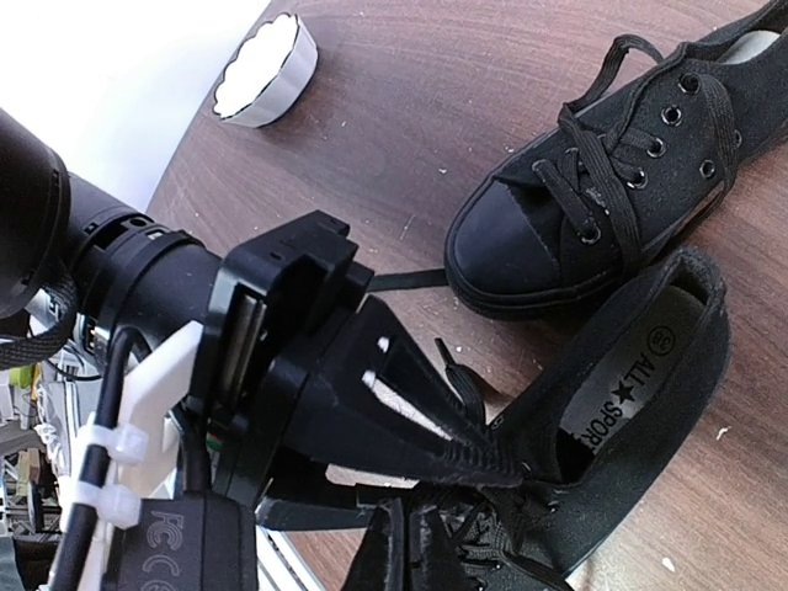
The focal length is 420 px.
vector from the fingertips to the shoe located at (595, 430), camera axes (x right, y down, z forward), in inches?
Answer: (3.3, 0.3, 2.9)
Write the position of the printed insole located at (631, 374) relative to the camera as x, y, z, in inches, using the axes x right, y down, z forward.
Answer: (4.0, 1.4, 6.4)
